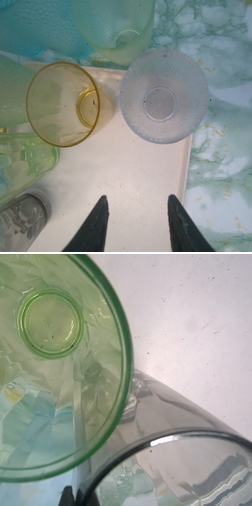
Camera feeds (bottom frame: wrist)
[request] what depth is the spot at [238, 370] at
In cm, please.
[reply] about 24.7 centimetres
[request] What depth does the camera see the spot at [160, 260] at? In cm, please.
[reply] about 19.5 centimetres
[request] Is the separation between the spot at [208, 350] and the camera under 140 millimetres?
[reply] no
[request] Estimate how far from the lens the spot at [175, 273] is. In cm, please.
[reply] about 20.2 centimetres
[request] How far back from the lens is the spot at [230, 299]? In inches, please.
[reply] about 8.7 inches
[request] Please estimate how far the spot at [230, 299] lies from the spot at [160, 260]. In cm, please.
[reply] about 7.4 centimetres
